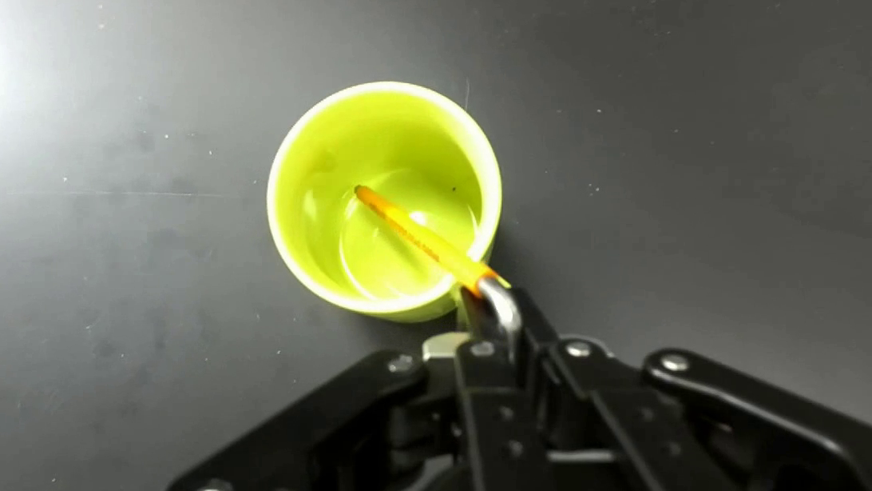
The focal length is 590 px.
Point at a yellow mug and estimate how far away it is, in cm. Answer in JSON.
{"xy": [390, 120], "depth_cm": 23.9}
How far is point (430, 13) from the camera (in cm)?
32.0
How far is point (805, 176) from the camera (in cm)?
28.2
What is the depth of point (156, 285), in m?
0.32
